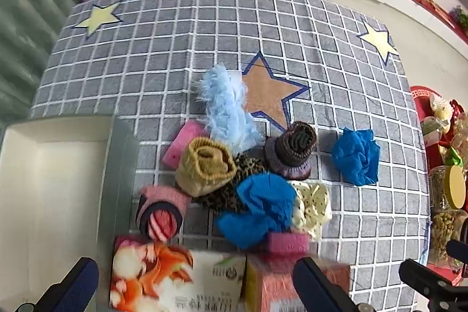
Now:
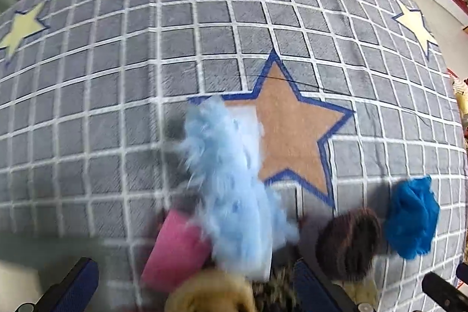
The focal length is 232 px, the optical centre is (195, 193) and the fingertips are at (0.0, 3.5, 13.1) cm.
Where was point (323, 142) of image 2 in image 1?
[286, 101]
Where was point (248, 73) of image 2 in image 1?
[242, 62]
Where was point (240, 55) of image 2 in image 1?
[239, 52]
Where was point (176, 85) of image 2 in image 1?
[201, 63]
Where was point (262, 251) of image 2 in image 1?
[239, 135]
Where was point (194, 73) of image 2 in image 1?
[212, 59]
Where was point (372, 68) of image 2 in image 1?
[329, 65]
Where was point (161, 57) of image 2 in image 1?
[194, 48]
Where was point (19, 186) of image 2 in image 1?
[86, 108]
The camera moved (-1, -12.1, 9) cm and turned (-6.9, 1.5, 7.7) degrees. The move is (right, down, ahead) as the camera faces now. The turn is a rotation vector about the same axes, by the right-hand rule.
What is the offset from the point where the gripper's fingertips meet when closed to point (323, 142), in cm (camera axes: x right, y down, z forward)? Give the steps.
Same point in image 1: (286, 101)
Lens distortion: too large to triangulate
Depth by eye ≈ 15.4 cm
Right of the camera ≈ 9.8 cm
Down from the camera ≈ -3.8 cm
Offset = (right, down, depth) − fingertips = (9.8, -3.8, 15.4) − (0.0, 3.5, 13.1) = (9.8, -7.3, 2.3) cm
Between the fingers? no
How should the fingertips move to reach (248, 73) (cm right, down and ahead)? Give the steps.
Same point in image 1: (242, 62)
Lens distortion: too large to triangulate
Depth by eye ≈ 15.6 cm
Right of the camera ≈ 4.0 cm
Down from the camera ≈ -9.1 cm
Offset = (right, down, depth) − fingertips = (4.0, -9.1, 15.6) − (0.0, 3.5, 13.1) = (4.0, -12.6, 2.5) cm
Between the fingers? no
